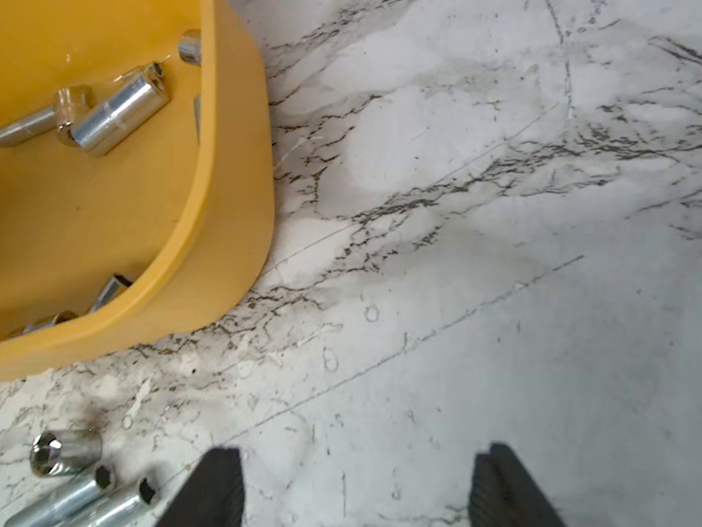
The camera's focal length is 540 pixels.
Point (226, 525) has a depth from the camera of 9 centimetres.
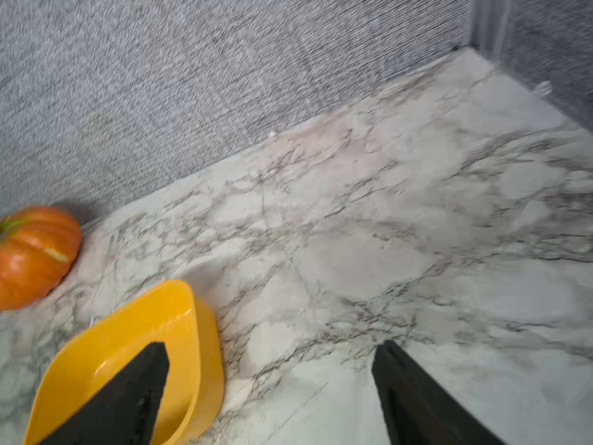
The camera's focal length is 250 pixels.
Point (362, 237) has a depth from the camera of 33 centimetres.
